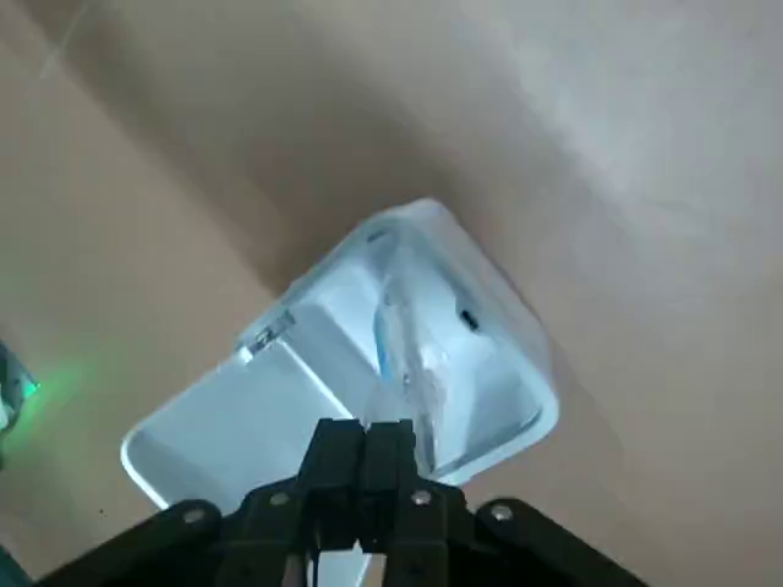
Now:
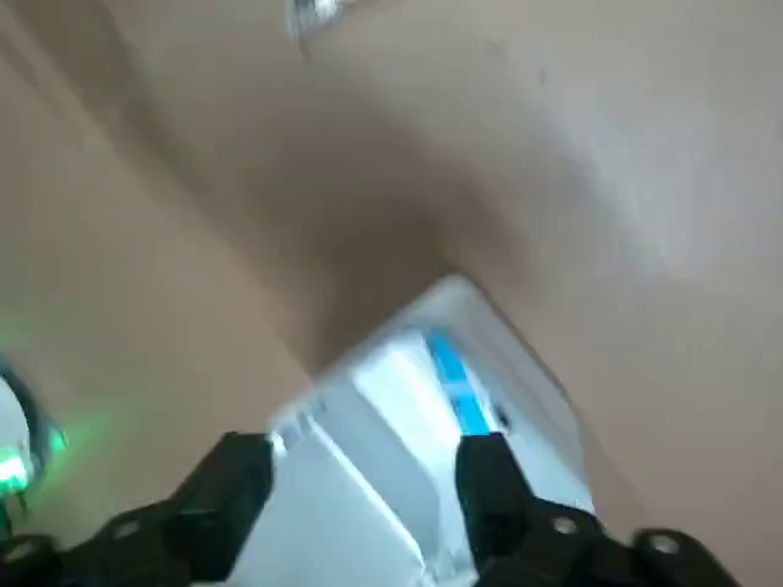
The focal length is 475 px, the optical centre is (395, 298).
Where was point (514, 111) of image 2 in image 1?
[480, 24]
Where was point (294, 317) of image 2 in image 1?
[264, 247]
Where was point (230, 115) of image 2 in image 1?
[193, 36]
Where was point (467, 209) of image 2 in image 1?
[435, 128]
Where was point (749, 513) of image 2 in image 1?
[704, 423]
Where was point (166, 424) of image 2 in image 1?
[140, 364]
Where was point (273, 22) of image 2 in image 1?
out of view
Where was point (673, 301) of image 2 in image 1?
[636, 216]
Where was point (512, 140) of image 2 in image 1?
[477, 54]
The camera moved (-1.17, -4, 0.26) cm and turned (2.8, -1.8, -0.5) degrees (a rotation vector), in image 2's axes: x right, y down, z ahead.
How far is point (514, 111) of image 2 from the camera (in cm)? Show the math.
In image 1: (480, 24)
Lens distortion: small
Without the rotation = (480, 24) rotated by (-2.8, 1.8, 0.5) degrees = (495, 53)
Shift in y = 53 − 111 = -58 px
Pixels from centre = 53 − 298 = -245 px
Depth = (focal length × move down − pixels from centre × move ahead) ÷ shift = (475 × (-4) − (-245) × 0.26) ÷ (-58) = (-1900 − (-63.7)) ÷ (-58) = -1836.3 ÷ (-58) = 31.7 cm
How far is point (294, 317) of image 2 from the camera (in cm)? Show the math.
In image 1: (264, 247)
Lens distortion: small
Without the rotation = (264, 247) rotated by (-2.8, 1.8, 0.5) degrees = (281, 270)
Shift in y = 270 − 317 = -47 px
Pixels from centre = 270 − 298 = -28 px
Depth = (focal length × move down − pixels from centre × move ahead) ÷ shift = (475 × (-4) − (-28) × 0.26) ÷ (-47) = (-1900 − (-7.28)) ÷ (-47) = -1892.72 ÷ (-47) = 40.3 cm
